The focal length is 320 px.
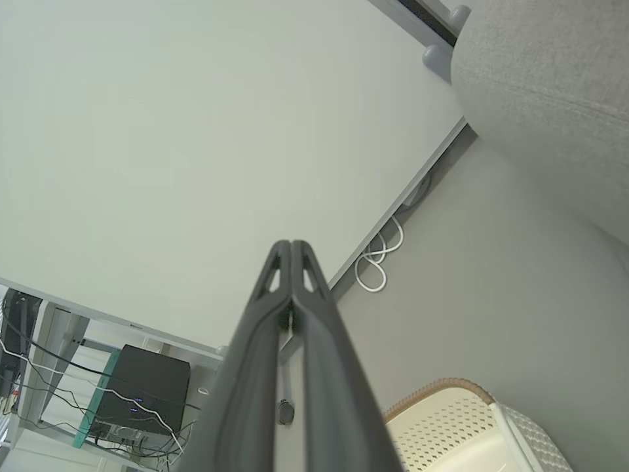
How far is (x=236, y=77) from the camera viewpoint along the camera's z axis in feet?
1.96

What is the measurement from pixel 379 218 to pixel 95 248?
2.310 ft

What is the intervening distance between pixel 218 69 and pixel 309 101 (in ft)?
0.60

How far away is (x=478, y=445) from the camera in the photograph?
0.47 meters

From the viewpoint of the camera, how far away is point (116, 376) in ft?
5.71

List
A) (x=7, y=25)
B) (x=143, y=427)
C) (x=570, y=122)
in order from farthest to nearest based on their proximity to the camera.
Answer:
(x=143, y=427)
(x=7, y=25)
(x=570, y=122)

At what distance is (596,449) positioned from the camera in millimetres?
378

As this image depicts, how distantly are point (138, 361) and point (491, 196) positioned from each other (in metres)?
2.12

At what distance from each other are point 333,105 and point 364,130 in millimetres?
90

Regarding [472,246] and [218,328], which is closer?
[472,246]

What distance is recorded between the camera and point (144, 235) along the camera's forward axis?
742 mm

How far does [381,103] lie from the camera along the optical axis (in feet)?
2.20

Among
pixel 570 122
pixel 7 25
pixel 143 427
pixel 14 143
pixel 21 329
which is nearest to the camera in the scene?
pixel 570 122

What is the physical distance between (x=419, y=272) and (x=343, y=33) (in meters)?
0.52

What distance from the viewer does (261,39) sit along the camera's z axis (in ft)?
1.88

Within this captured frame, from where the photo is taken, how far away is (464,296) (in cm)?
61.8

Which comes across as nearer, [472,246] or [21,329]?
[472,246]

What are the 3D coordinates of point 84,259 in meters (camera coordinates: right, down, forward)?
(-0.570, 0.058, 0.750)

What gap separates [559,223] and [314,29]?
534mm

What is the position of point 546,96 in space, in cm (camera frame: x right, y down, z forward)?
(17.0, -10.2, 23.8)

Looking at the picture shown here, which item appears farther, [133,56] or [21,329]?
[21,329]

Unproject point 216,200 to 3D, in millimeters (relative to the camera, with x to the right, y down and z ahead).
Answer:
(-226, -81, 725)

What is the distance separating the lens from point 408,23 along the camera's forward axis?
601 millimetres
